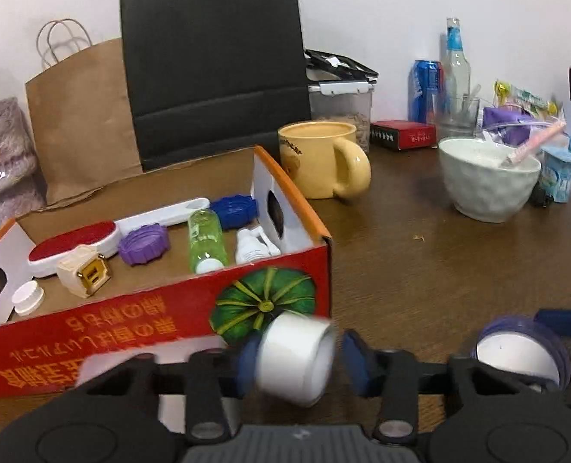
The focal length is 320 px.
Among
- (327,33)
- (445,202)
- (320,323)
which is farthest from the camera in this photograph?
(327,33)

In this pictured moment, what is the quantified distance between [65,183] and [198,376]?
0.515 m

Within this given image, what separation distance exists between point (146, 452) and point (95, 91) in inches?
20.07

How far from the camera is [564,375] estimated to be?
122 millimetres

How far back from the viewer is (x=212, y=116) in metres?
0.420

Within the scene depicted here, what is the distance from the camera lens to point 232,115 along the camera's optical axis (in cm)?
42.6

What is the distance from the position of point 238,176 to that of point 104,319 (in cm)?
24.3

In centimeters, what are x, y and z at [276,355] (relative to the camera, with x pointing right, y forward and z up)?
(-0.4, 13.1, -5.3)

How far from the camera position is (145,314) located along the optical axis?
0.484 ft

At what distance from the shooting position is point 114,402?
2.42 inches

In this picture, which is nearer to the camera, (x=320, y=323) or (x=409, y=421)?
(x=409, y=421)

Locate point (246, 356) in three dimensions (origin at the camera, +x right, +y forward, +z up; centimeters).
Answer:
(-1.4, 10.6, -4.3)

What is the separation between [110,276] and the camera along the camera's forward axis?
0.276 meters

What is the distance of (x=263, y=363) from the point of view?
0.432 ft

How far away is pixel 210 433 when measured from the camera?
0.184 feet

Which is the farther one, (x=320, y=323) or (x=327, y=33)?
(x=327, y=33)

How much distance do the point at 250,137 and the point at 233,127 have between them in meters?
0.028

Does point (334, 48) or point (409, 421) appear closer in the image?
point (409, 421)

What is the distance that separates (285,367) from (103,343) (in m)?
0.102

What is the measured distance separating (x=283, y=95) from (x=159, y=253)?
0.909 ft

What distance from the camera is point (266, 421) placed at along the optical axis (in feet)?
0.470

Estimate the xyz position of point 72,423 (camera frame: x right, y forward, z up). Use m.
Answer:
(-0.048, 0.050, -0.041)

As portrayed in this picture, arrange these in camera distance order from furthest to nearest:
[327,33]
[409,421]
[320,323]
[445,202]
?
[327,33]
[445,202]
[320,323]
[409,421]
